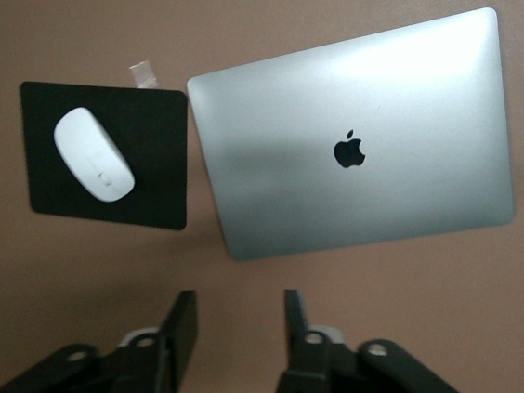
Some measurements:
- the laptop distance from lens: 36.5 centimeters
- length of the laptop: 30.2 centimeters
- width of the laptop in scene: 21.0 centimeters
